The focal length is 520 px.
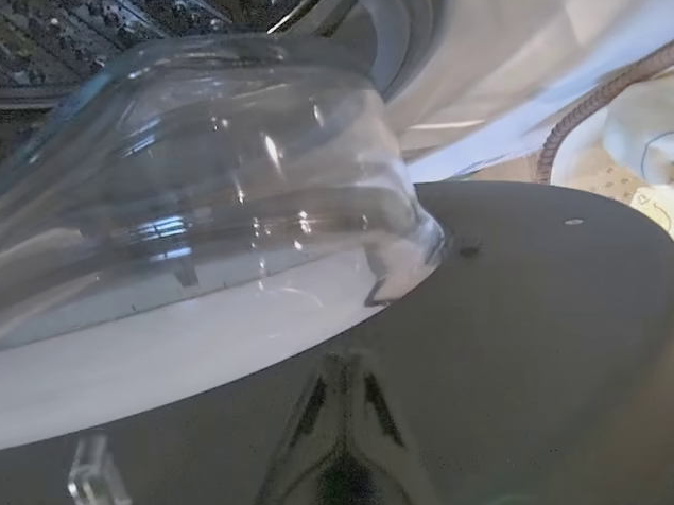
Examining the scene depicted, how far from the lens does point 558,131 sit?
0.400 metres

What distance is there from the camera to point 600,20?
259mm

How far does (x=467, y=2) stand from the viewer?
23.0 centimetres

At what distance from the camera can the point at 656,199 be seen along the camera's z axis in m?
0.347

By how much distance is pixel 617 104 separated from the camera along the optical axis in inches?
13.06

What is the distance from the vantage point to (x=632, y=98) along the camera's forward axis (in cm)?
32.7

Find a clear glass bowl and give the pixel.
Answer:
(128, 239)
